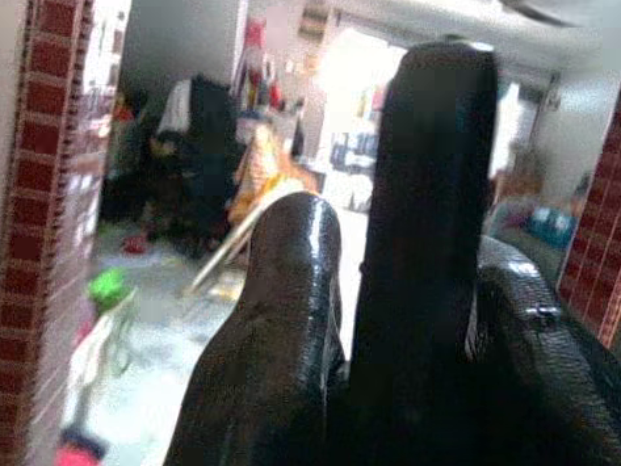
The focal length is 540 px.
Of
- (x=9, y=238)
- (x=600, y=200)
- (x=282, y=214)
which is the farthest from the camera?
(x=600, y=200)

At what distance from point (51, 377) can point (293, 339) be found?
3.026 ft

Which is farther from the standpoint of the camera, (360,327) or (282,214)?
(282,214)

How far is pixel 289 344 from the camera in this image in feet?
0.204

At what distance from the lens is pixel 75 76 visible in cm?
68.2

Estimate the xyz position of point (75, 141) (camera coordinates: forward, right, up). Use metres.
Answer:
(0.736, -0.310, 0.122)

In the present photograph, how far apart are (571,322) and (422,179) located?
0.027 metres

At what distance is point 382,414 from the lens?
0.221ft

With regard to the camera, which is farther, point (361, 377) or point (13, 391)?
point (13, 391)

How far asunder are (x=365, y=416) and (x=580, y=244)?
3.341 feet

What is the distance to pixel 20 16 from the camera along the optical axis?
0.652 meters

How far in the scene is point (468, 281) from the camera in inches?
2.57

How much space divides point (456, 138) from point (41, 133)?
72.9cm

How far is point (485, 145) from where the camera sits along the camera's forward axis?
0.207 feet

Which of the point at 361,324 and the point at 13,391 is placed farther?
the point at 13,391

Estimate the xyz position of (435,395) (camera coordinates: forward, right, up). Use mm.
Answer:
(66, 15, -20)

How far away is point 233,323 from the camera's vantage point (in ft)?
0.231

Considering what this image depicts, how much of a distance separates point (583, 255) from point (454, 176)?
1.006 m

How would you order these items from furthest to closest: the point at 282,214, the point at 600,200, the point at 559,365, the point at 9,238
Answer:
the point at 600,200
the point at 9,238
the point at 282,214
the point at 559,365

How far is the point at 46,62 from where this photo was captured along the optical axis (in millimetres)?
668

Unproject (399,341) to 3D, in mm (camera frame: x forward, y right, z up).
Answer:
(66, 11, -13)

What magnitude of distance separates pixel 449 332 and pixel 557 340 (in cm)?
1.3

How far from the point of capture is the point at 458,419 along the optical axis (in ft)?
0.219
